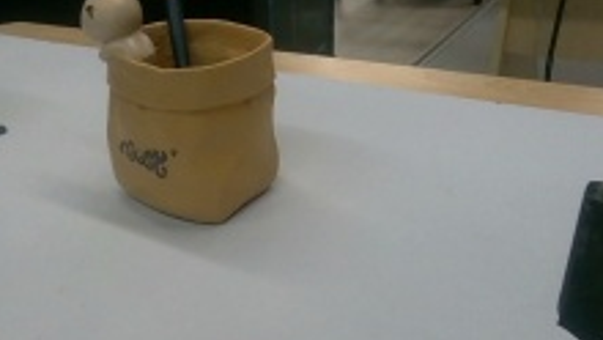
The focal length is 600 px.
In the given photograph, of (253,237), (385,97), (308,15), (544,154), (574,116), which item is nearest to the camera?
(253,237)

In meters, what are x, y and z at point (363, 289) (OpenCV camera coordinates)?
(0.024, 0.047, 0.236)

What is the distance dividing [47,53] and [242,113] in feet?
1.13

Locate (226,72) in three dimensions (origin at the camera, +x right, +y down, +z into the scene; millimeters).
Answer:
(-32, -40, 246)

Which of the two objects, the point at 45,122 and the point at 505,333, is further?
the point at 45,122

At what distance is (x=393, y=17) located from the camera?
3.20 meters

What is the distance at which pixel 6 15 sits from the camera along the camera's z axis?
4.746 feet

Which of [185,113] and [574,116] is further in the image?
[574,116]

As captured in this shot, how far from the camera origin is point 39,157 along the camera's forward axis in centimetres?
34.6

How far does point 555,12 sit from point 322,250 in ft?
4.62

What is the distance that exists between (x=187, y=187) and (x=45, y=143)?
0.490 feet

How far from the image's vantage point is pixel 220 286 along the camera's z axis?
0.24 metres

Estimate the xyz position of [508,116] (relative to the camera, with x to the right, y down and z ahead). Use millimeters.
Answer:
(121, -31, 375)

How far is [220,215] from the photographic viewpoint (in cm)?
27.7

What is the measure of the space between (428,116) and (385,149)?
0.05 m

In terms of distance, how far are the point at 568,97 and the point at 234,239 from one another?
0.962 feet

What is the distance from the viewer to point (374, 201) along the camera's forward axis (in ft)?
0.97

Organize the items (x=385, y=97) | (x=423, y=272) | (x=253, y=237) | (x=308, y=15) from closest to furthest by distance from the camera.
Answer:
(x=423, y=272) → (x=253, y=237) → (x=385, y=97) → (x=308, y=15)

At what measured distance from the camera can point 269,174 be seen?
0.29 meters

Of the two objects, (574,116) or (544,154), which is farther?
(574,116)

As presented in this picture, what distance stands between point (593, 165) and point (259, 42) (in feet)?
0.58

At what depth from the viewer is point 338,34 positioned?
2.99m

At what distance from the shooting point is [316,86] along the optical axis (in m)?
0.43
